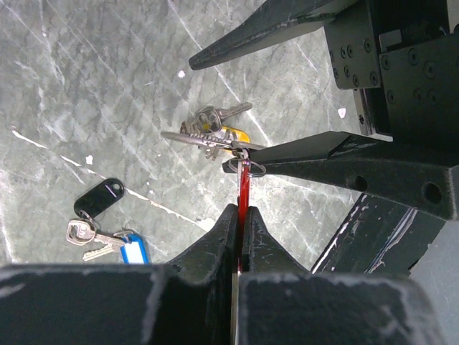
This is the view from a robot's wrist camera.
Operator: Compared with the blue-tagged key at (132,249), does the black tag at (105,194) have more room between it and the photo's top edge?
Options: yes | no
Robot: no
Operator: For a loop over y counting down from height-1 in top-left-origin pixel coordinates, which is reached first, the blue-tagged key at (132,249) or the black tag at (105,194)?
Options: the blue-tagged key | the black tag
Robot: the blue-tagged key
